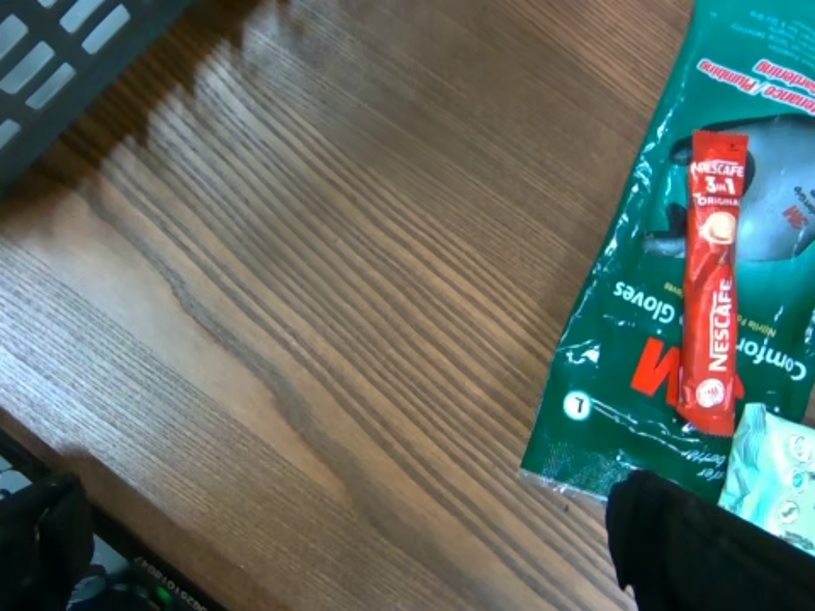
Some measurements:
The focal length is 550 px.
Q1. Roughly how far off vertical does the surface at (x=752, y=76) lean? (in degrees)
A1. 87

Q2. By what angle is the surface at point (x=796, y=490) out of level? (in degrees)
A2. 5

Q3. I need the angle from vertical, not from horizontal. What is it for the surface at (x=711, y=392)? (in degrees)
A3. 86

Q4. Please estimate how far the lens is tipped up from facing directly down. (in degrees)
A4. 6

